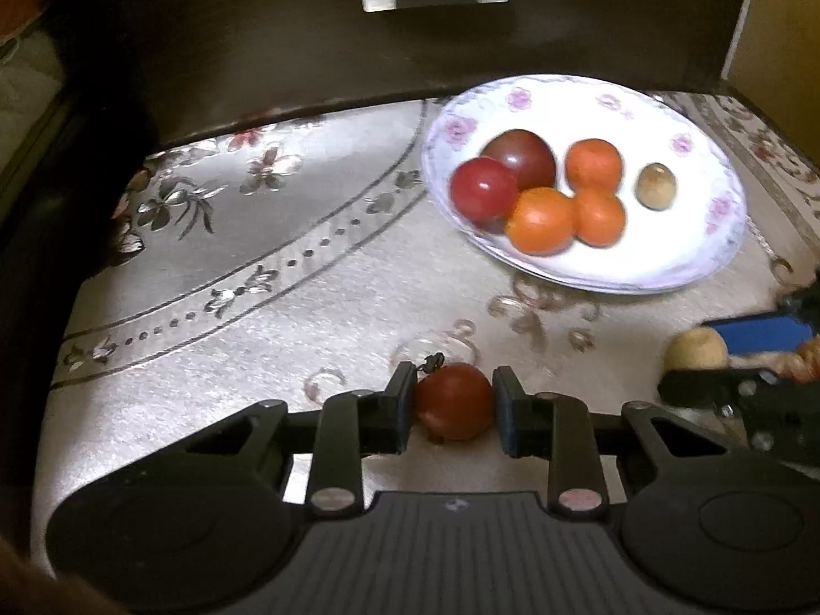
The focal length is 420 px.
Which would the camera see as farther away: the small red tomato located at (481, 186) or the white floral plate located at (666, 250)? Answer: The white floral plate
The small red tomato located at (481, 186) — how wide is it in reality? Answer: 2.9 centimetres
